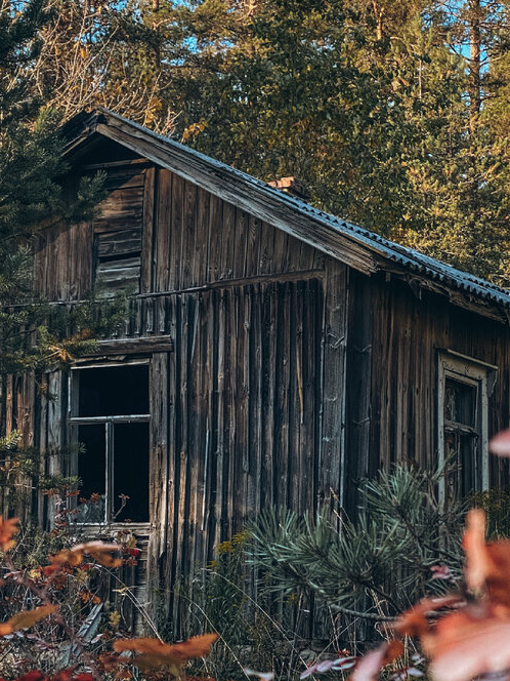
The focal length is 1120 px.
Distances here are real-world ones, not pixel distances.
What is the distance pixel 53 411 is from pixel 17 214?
2.12 m

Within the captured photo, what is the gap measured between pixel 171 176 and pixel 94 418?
2320 mm

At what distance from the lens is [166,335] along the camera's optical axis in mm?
10081

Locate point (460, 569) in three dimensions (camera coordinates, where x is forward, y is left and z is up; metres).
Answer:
(3.67, -0.67, -0.75)

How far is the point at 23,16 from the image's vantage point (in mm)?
9568

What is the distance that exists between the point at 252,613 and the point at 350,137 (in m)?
14.6

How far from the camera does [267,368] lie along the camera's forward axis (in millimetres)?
9552

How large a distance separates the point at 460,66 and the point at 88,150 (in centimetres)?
1422

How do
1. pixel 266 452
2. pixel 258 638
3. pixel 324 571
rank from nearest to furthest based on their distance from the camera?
pixel 324 571 → pixel 258 638 → pixel 266 452

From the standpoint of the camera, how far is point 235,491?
9.64 metres

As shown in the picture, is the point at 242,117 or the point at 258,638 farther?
the point at 242,117

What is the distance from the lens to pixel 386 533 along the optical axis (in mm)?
4043

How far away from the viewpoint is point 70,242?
10808mm

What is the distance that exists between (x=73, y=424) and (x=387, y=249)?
3.55 meters

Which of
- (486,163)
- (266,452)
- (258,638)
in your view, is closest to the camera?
(258,638)

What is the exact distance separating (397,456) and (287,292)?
170cm

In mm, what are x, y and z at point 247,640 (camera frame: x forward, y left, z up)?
(8735, 56, -2314)

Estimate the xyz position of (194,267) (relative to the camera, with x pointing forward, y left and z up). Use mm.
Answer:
(10105, 544, 657)

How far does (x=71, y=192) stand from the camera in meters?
10.9

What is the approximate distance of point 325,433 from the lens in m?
9.21

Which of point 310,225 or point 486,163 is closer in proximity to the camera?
point 310,225

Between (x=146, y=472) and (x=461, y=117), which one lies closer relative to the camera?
(x=146, y=472)

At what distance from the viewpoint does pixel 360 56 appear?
2972 centimetres
